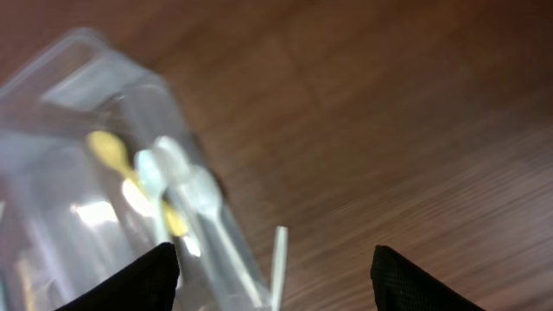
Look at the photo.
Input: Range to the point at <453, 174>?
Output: About 26.2 centimeters.
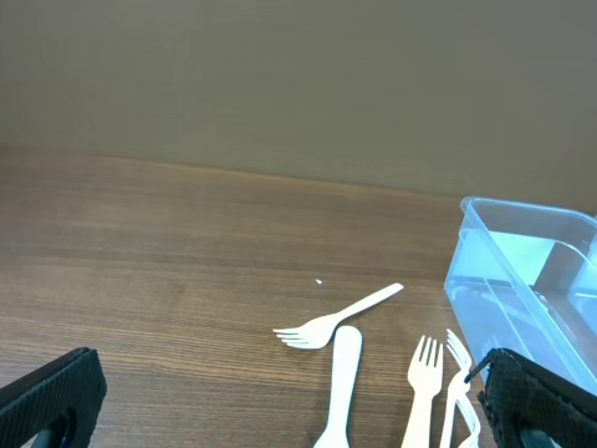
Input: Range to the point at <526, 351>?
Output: About 27.4 centimeters.
